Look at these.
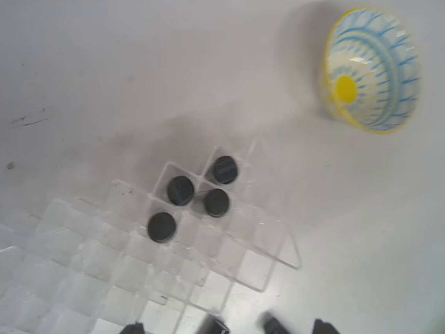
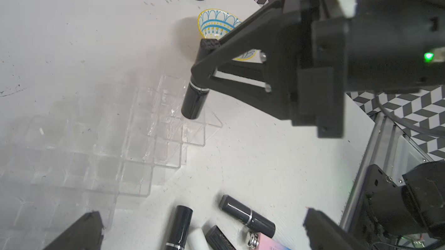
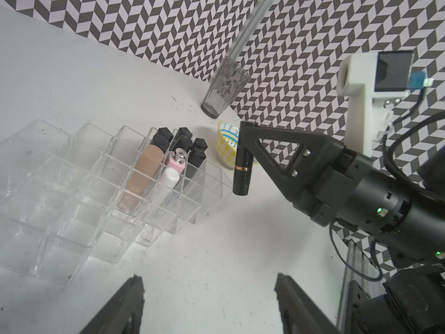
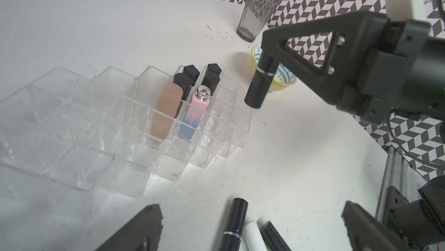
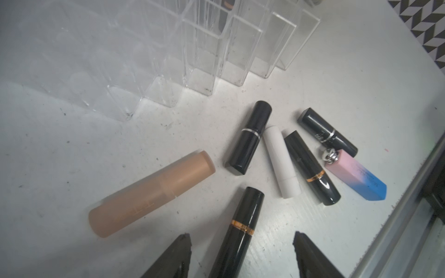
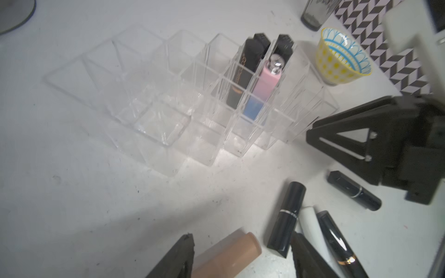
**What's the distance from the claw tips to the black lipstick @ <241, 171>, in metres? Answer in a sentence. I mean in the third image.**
The straight-line distance between the gripper tips and the black lipstick @ <241, 171> is 0.149 meters.

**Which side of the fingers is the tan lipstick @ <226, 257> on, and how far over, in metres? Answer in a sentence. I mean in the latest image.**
The lateral move that lines the hand up with the tan lipstick @ <226, 257> is 0.010 meters left.

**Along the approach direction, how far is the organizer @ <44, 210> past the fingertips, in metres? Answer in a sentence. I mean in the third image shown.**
Only counting the approach direction, the organizer @ <44, 210> is forward of the fingertip plane by 0.092 meters.

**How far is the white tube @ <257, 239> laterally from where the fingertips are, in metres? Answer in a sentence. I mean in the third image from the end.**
The left-right offset of the white tube @ <257, 239> with respect to the end effector is 0.013 meters right.

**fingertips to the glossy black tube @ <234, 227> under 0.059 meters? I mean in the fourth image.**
No

